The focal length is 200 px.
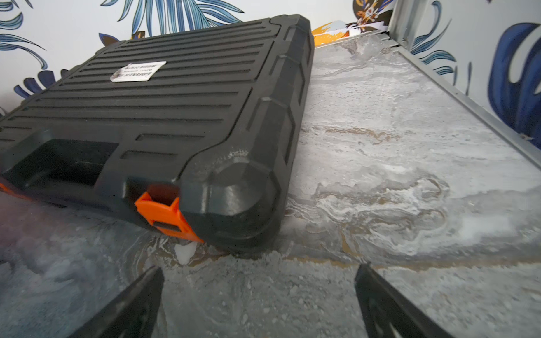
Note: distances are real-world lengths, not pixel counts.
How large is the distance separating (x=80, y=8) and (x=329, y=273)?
52.4 centimetres

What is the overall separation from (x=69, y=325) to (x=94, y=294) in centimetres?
2.1

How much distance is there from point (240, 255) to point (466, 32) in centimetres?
39.5

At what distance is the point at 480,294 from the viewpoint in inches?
4.81

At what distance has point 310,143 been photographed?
0.216 meters

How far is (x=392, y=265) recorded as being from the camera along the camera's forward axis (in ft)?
0.449

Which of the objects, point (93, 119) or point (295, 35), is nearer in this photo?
point (93, 119)

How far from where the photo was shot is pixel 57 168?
18.7 cm

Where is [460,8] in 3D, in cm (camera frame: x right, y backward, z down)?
(26.3, -28.0, -20.8)

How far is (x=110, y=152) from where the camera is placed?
15.9cm

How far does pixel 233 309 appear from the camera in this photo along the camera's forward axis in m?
0.135

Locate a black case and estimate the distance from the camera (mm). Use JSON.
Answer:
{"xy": [231, 190], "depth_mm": 106}

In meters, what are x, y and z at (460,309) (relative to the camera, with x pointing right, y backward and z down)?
(0.109, -0.119, 0.076)

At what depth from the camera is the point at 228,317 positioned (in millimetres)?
132

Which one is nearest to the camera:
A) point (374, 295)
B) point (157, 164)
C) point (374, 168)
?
point (374, 295)

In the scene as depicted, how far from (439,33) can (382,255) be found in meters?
0.358

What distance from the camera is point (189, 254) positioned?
0.533 ft

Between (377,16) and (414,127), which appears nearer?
(414,127)
